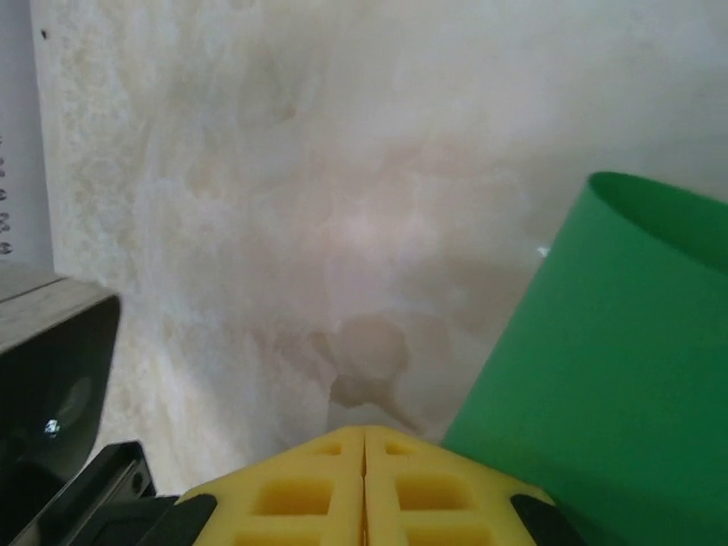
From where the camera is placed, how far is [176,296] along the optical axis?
0.22 meters

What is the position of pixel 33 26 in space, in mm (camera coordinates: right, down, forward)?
(-317, -241, 424)

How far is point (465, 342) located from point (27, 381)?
77 mm

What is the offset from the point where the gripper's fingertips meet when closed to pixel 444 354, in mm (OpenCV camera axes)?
(17, -19, 5)

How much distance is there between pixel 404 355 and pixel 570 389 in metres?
0.05

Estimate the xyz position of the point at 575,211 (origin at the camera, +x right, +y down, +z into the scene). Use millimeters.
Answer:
(32, -10, 67)

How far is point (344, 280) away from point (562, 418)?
7.1 cm

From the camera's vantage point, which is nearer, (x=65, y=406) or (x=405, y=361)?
(x=65, y=406)

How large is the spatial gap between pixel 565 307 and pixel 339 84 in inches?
3.31

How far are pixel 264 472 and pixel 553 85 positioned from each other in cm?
8.0

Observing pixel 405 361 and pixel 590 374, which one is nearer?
pixel 590 374

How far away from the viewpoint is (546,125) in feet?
0.25

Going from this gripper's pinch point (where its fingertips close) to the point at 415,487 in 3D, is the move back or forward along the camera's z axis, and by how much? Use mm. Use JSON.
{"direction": "back", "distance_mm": 22}

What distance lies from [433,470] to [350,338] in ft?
0.18

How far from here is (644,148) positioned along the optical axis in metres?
0.07

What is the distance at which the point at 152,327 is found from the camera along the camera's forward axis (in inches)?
9.72

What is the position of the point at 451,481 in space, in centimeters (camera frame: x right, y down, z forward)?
(1.4, 3.2, 7.0)

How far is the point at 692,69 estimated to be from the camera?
0.06 metres

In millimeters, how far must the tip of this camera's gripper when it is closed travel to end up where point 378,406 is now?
23

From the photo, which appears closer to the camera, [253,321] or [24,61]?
[253,321]

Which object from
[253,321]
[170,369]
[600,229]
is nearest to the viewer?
[600,229]

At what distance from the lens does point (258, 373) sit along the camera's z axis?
16.2 centimetres

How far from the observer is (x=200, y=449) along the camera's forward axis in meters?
0.21

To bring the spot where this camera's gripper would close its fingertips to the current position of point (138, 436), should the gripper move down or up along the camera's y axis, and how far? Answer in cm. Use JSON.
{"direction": "down", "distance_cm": 6.8}

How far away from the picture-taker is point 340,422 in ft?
0.42

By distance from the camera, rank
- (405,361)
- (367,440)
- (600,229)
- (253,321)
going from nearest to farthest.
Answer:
(600,229), (367,440), (405,361), (253,321)

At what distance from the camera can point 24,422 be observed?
0.07 m
